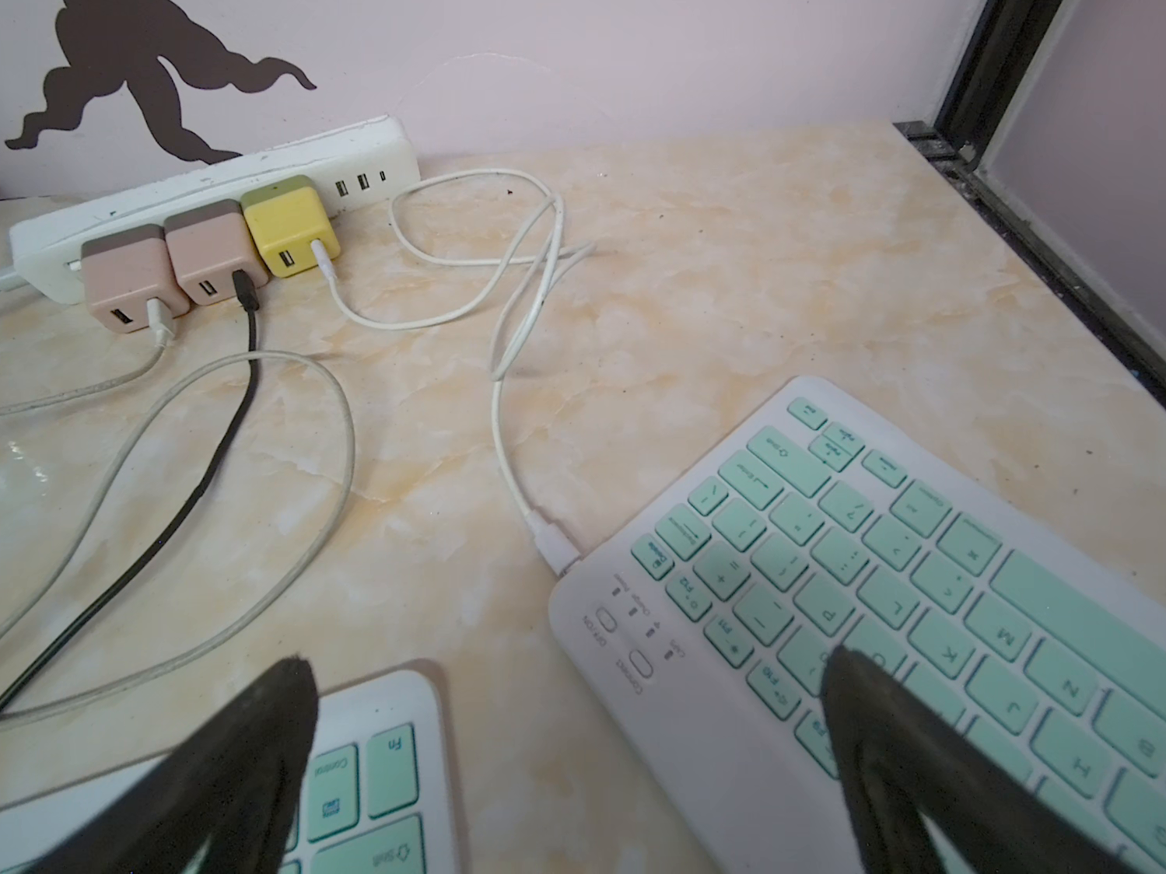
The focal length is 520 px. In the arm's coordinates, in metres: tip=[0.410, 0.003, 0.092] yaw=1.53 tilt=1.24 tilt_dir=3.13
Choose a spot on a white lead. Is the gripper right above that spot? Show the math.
White lead: at (550, 543)
Where the gripper would land: (591, 781)
Gap right in the image ≈ -0.013 m
Gap up in the image ≈ 0.069 m
Image right, in the arm's axes = (cos(yaw), sin(yaw)) = (cos(1.53), sin(1.53)) = (0.041, 0.999)
Image up, in the arm's axes = (-sin(yaw), cos(yaw)) = (-0.999, 0.041)
Move = gap right × image right + gap up × image up = -0.013 × (0.041, 0.999) + 0.069 × (-0.999, 0.041) = (-0.069, -0.010) m
Goal = tip + move = (0.410, 0.003) + (-0.069, -0.010) = (0.341, -0.007) m
Distance to move = √((-0.069)² + (-0.010)²) = 0.070 m
Lined up (within 0.02 m)? 0.070 ≥ 0.02, so no
